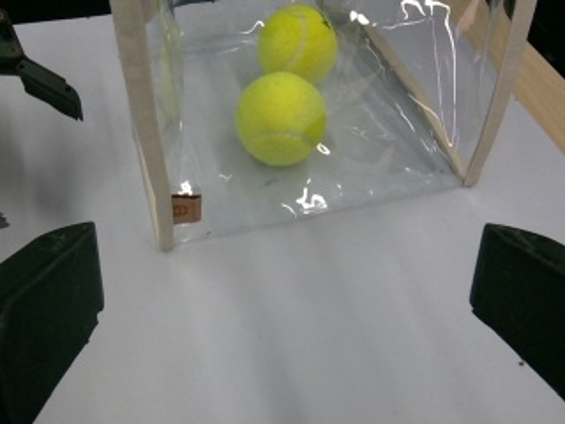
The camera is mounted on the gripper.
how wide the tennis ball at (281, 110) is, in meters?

0.063 m

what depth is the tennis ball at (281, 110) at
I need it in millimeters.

257 mm

